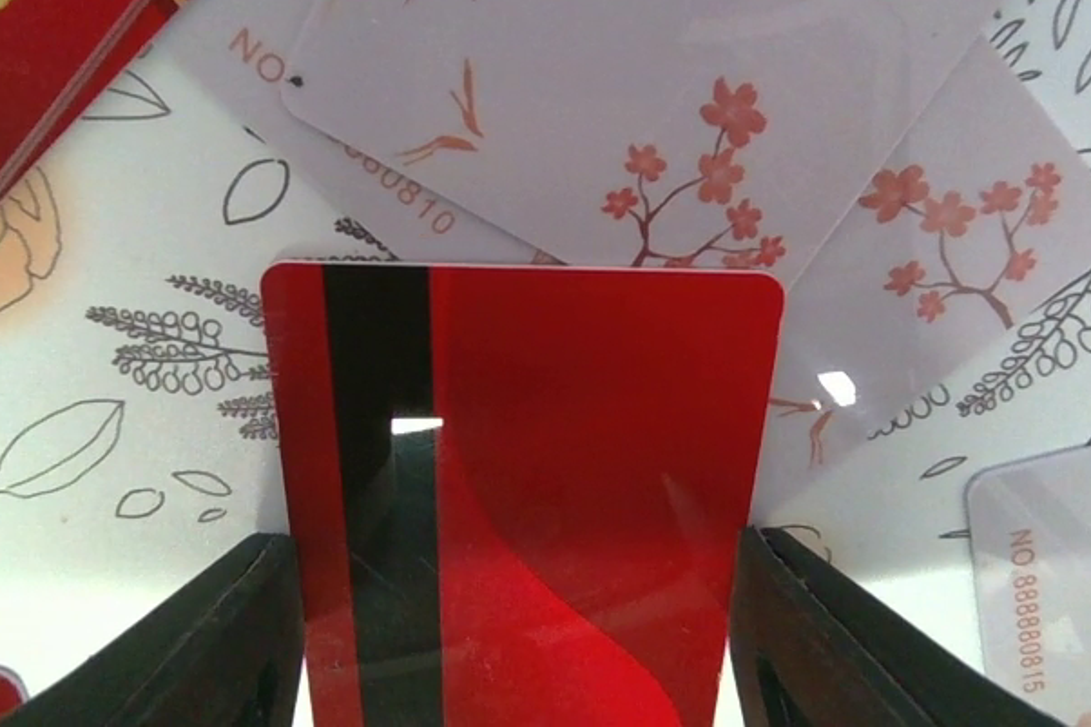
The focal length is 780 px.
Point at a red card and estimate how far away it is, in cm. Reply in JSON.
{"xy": [519, 535], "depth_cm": 9.2}
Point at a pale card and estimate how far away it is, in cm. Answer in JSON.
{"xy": [695, 20], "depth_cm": 7.1}
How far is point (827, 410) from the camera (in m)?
0.086
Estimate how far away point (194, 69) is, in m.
0.074
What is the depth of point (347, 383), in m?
0.085
